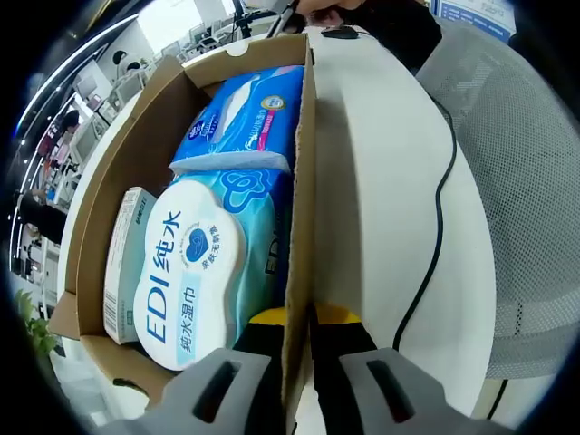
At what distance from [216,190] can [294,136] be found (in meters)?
0.060

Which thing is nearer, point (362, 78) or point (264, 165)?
point (264, 165)

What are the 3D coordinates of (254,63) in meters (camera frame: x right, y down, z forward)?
(-0.049, -0.166, 0.148)

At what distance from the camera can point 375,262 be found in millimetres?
123

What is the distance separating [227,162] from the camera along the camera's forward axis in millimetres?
109

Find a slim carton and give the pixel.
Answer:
[127,262]

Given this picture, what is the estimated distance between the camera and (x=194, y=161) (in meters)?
0.112

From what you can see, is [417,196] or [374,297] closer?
[374,297]

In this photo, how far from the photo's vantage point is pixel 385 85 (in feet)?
0.660

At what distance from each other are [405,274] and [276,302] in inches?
3.49

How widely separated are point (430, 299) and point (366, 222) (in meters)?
0.077

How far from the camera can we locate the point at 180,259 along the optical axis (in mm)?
79

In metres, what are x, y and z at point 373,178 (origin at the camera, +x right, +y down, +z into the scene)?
(0.060, -0.035, 0.148)

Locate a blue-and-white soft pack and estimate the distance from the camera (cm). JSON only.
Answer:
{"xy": [245, 117], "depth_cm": 11.5}

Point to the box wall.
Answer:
(304,209)

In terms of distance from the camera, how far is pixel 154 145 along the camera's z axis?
131 mm

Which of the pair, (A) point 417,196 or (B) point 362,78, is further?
(B) point 362,78

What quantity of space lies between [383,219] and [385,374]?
0.108m

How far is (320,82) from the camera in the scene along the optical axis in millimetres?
214

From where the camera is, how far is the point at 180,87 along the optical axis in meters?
0.145
